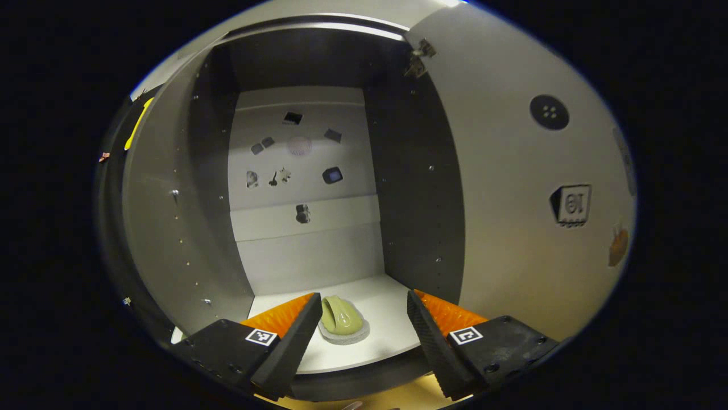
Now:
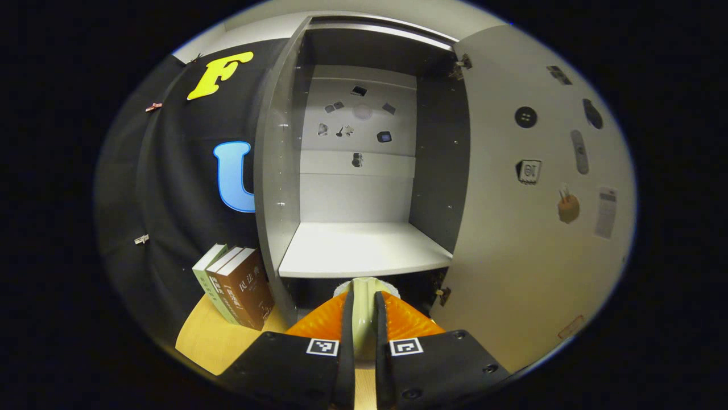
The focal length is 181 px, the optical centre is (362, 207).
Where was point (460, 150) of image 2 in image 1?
[444, 179]
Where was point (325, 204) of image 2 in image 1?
[276, 275]
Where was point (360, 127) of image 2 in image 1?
[299, 167]
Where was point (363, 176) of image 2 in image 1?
[314, 233]
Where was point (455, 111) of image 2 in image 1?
[423, 122]
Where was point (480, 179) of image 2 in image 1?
[489, 225]
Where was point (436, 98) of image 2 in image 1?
[390, 110]
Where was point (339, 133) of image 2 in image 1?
[273, 181]
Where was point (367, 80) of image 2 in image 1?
[300, 101]
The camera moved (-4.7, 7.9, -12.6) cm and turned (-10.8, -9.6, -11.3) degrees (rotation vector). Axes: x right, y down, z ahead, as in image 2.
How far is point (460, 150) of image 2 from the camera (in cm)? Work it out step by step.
Match in image 1: (444, 179)
Lens distortion: too large to triangulate
Depth ≈ 32.5 cm
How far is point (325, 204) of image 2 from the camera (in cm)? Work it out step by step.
Match in image 1: (276, 275)
Lens distortion: too large to triangulate
Depth ≈ 54.8 cm
